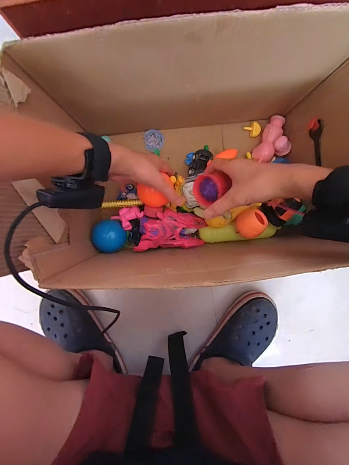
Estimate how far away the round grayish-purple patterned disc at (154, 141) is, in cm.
47.0
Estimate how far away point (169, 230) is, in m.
0.40
